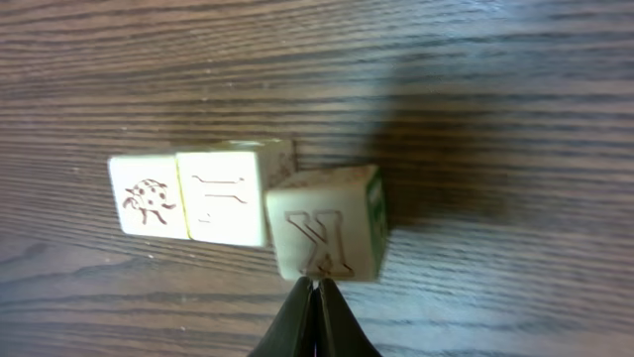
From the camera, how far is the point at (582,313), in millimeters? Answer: Maybe 101 mm.
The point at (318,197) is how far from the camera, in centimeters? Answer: The camera is 8.8 cm from the point at (318,197).
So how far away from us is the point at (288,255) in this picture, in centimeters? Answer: 9.5 cm.
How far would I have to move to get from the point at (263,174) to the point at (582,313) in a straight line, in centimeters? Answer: My estimate is 11.0 cm.
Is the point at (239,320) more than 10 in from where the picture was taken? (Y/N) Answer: N
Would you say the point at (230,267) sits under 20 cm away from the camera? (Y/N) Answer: Y
